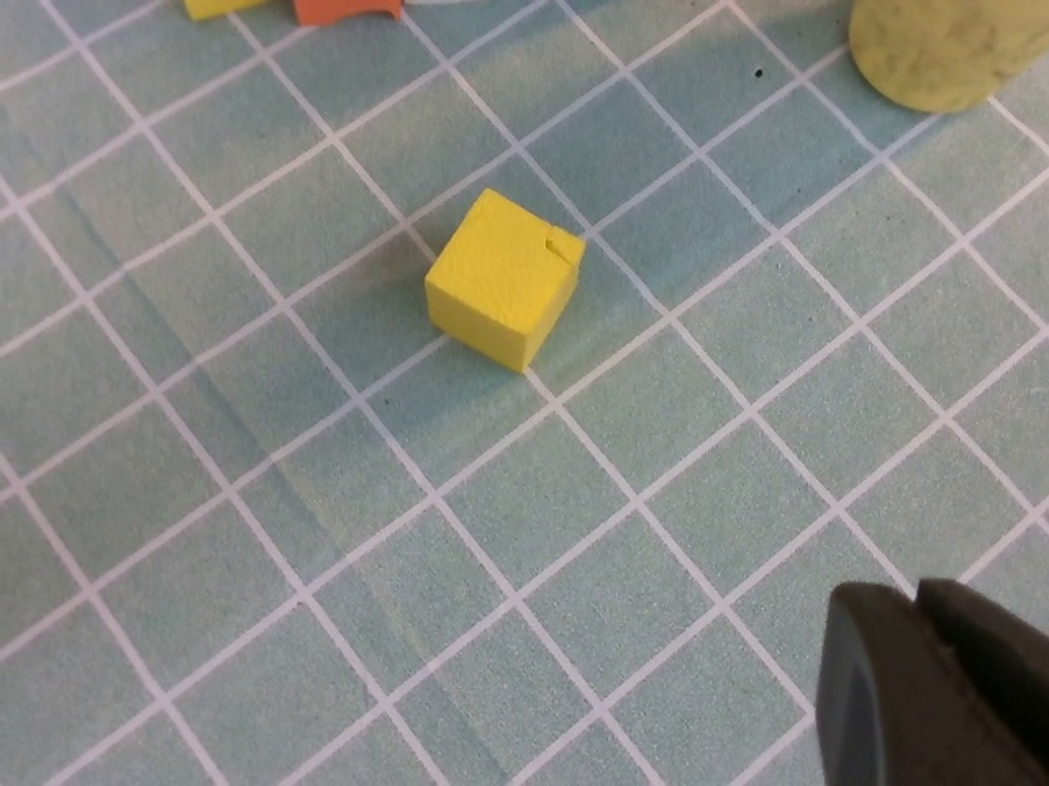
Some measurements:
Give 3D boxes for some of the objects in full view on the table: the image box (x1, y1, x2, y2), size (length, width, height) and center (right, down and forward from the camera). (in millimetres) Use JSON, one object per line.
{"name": "yellow block", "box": [425, 190, 585, 372], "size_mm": [39, 38, 39], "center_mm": [-5, -32, 319]}

